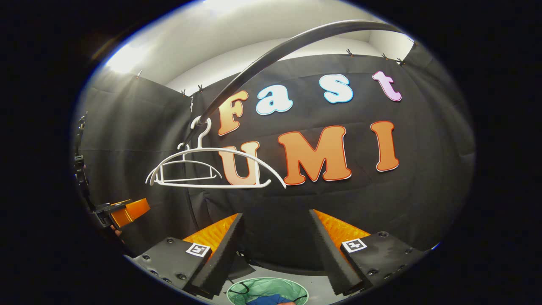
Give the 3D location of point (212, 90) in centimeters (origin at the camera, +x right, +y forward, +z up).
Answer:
(-52.7, 97.8, 65.5)

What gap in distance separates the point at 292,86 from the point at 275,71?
0.721 ft

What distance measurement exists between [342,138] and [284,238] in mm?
802

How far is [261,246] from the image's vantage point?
0.814m

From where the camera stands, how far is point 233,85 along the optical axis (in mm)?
181

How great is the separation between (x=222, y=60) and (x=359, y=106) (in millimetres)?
1989

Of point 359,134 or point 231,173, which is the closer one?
point 359,134

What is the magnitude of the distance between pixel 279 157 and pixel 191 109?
973 millimetres

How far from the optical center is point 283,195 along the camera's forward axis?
2.469 feet

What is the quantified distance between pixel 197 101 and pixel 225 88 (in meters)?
1.119

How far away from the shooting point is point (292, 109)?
753 mm

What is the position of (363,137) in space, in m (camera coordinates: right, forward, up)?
(0.502, 0.622, 0.118)

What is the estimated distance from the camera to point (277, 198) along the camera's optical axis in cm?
76.6

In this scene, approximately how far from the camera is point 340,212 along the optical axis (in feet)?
2.090

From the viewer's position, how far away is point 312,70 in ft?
2.392

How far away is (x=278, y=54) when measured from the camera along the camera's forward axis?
11.8cm

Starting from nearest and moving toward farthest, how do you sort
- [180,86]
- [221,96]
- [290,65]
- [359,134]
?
[221,96] < [359,134] < [290,65] < [180,86]

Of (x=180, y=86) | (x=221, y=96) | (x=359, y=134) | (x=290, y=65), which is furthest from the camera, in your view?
(x=180, y=86)

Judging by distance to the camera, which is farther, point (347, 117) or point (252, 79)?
point (252, 79)

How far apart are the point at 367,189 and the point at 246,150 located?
0.760 m

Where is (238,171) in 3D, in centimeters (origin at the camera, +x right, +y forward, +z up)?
(-22.2, 84.2, -11.6)

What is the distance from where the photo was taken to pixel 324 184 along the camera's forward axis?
2.216 ft

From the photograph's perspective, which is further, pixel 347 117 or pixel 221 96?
pixel 347 117
